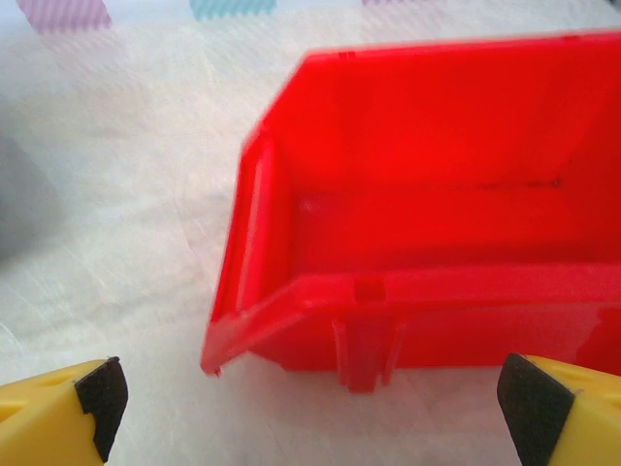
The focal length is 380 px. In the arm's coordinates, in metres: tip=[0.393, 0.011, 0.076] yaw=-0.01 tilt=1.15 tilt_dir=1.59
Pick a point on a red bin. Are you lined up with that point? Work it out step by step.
Red bin: at (425, 220)
Going straight down, the gripper lands at: (323, 437)
Error right in the image ≈ 0.057 m
Error up in the image ≈ 0.101 m
Image right, in the arm's axes = (cos(yaw), sin(yaw)) = (cos(-0.01), sin(-0.01)) = (1.000, -0.010)
Image up, in the arm's axes = (-sin(yaw), cos(yaw)) = (0.010, 1.000)
Move = error right × image right + error up × image up = 0.057 × (1.000, -0.010) + 0.101 × (0.010, 1.000) = (0.058, 0.100) m
Goal = tip + move = (0.393, 0.011) + (0.058, 0.100) = (0.451, 0.111) m
Distance to move = √(0.058² + 0.100²) = 0.116 m
Lined up (within 0.02 m)? 0.116 ≥ 0.02, so no
